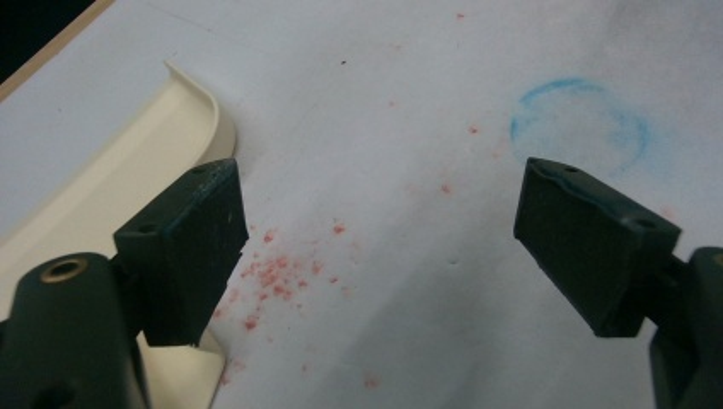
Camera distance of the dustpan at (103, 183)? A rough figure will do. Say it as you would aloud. two hundred fourteen millimetres
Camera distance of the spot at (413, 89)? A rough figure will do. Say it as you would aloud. one hundred seventy-four millimetres
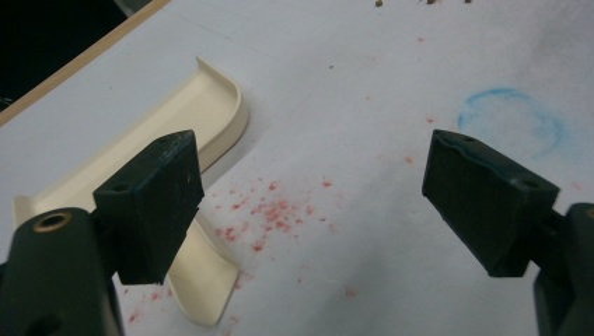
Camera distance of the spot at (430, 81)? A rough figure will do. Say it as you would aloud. one hundred eighty-seven millimetres
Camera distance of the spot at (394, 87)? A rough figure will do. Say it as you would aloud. one hundred ninety-three millimetres
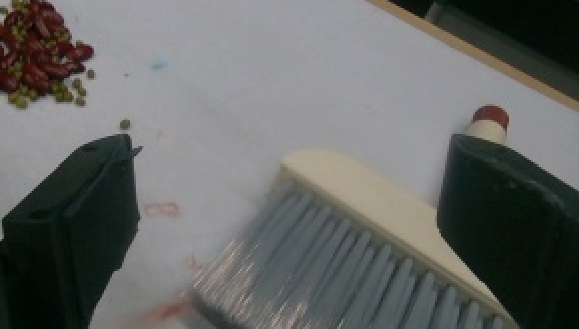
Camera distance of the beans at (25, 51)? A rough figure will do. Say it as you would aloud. two hundred eleven millimetres
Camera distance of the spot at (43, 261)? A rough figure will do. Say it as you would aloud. sixty-two millimetres
